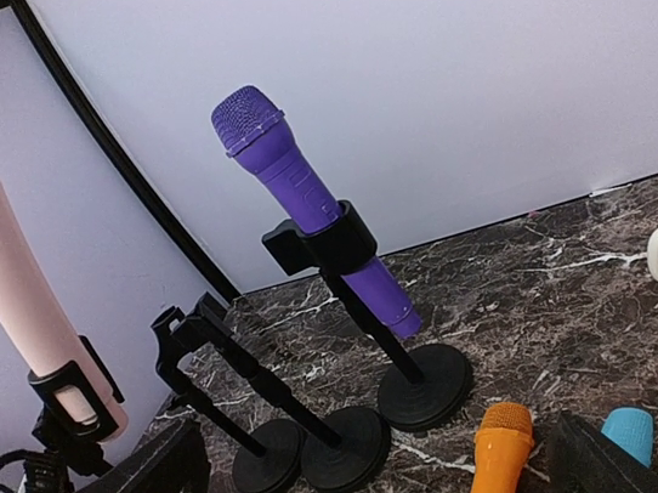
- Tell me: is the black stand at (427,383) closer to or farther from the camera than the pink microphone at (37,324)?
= farther
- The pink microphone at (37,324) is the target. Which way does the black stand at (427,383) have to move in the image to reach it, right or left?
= left
